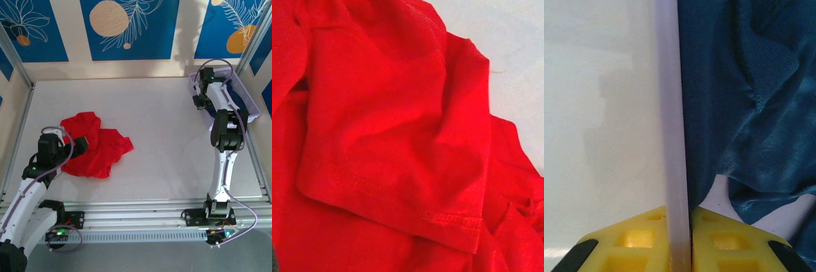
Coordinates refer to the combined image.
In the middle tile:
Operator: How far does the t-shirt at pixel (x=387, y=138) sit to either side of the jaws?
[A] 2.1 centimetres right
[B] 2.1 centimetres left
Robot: [B]
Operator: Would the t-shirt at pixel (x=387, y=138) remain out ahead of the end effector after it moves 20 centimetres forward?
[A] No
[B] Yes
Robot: [A]
